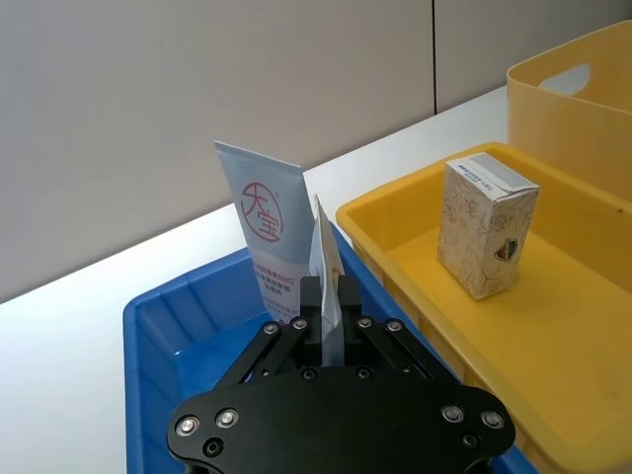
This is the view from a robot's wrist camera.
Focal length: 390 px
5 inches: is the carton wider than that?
no
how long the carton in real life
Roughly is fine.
I'd guess 4 inches.
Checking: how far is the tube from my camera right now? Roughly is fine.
9 inches, roughly.
